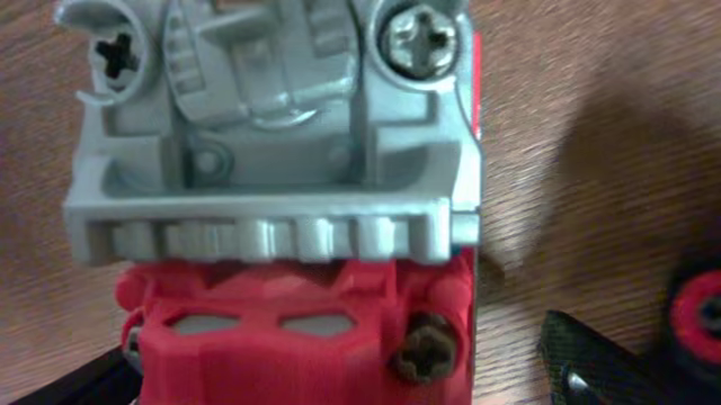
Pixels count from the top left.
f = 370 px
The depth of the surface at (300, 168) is 2.7 inches.
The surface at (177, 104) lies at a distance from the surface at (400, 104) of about 1.6 inches.
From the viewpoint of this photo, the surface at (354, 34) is 2.4 inches away.
